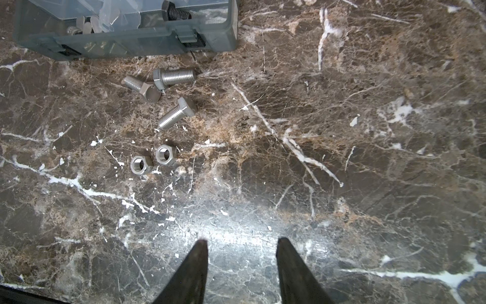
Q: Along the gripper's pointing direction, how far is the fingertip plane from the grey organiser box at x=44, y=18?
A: That'd be 24.1 cm.
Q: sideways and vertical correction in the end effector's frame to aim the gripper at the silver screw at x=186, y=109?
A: It's 6.8 cm left and 3.8 cm up in the gripper's frame.
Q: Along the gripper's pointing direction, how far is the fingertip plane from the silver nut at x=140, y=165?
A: That'd be 13.9 cm.
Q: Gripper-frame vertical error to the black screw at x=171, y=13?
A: For the arm to point straight at the black screw at x=171, y=13, its up/down shift in the end effector's frame is 13.7 cm up.
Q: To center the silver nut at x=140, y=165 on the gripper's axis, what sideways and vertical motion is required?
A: The sideways and vertical offset from the gripper's axis to the silver nut at x=140, y=165 is 14.2 cm left and 3.4 cm down.
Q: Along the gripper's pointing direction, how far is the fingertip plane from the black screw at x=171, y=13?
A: That'd be 20.6 cm.
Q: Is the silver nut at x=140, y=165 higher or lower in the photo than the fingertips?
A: In the photo, the silver nut at x=140, y=165 appears higher than the fingertips.
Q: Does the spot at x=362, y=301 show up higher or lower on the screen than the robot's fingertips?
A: In the photo, the spot at x=362, y=301 appears lower than the robot's fingertips.
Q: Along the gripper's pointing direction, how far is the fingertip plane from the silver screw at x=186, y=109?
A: That'd be 14.1 cm.
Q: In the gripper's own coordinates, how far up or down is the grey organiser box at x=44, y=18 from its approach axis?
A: Go 13.8 cm up.
